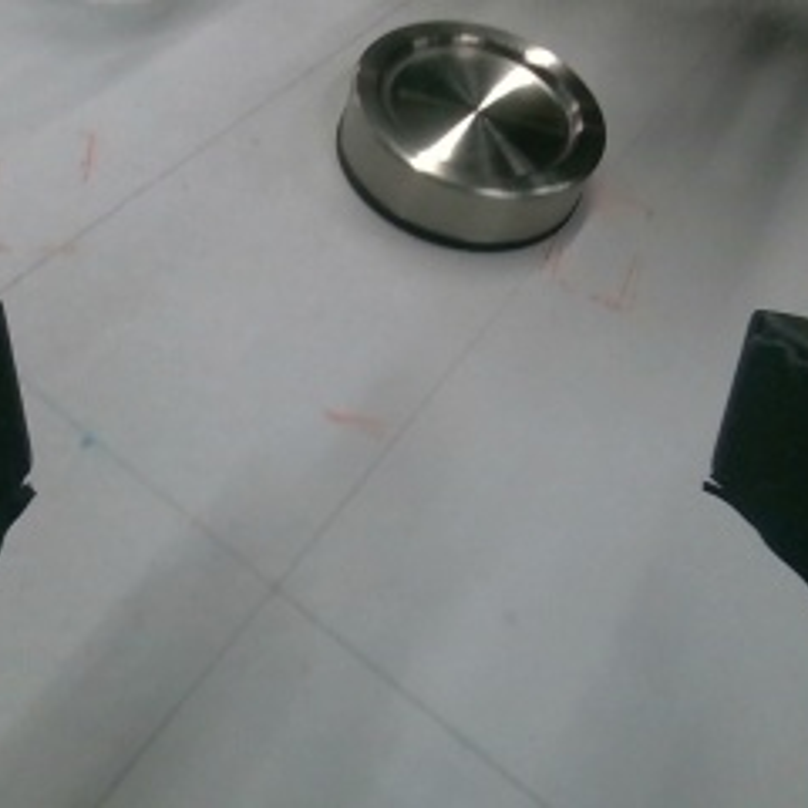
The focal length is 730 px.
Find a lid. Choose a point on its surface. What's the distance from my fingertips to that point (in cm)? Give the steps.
Where the fingertips would meet: pixel (359, 372), depth ≈ 10.8 cm
Lid: pixel (473, 129), depth ≈ 19.8 cm
Forward = object depth - fingertip depth = 19.8 - 10.8 = 9.0 cm
Right of the fingertips ≈ 3.5 cm
Down from the fingertips ≈ -7.0 cm
Total distance = √(forward² + right² + down²) = √(9.0² + 3.5² + (-7.0)²) = 11.9 cm
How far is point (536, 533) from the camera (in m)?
0.16
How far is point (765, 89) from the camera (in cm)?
26.0
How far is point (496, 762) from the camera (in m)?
0.13
